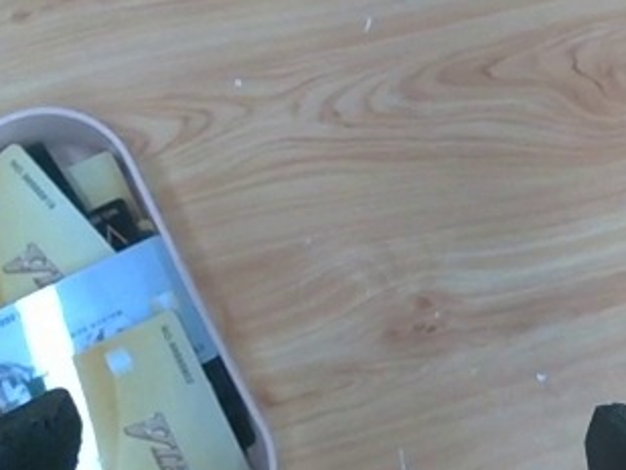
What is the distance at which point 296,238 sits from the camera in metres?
0.380

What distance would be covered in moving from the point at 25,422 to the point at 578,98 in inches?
12.84

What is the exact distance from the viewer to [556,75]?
39.7 cm

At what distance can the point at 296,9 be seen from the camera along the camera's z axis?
40.5 centimetres

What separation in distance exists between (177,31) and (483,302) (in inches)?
7.17

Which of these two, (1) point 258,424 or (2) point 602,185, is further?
(2) point 602,185

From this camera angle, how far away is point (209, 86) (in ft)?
1.300

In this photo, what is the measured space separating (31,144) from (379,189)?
0.478 ft

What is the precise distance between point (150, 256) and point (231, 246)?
0.138 feet

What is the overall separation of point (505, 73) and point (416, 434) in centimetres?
16.6

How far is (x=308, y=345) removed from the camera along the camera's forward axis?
36.9 cm

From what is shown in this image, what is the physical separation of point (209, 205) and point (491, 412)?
14.9 cm

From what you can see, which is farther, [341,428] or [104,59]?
[104,59]

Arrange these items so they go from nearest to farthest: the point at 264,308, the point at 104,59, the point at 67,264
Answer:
1. the point at 67,264
2. the point at 264,308
3. the point at 104,59

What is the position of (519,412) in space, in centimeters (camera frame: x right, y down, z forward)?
(8.7, 7.5, 36.2)

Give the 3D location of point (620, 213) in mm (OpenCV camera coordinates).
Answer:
(136, -9, 382)

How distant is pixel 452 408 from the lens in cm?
36.2

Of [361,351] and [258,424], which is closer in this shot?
[258,424]

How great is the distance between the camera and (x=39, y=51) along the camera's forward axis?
40.0 cm

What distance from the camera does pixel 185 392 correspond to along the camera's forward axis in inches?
13.49

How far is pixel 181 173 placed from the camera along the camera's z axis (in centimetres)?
38.6

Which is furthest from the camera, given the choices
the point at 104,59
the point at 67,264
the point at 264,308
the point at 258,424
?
the point at 104,59

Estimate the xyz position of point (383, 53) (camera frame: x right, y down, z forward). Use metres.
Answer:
(0.032, -0.081, 0.400)
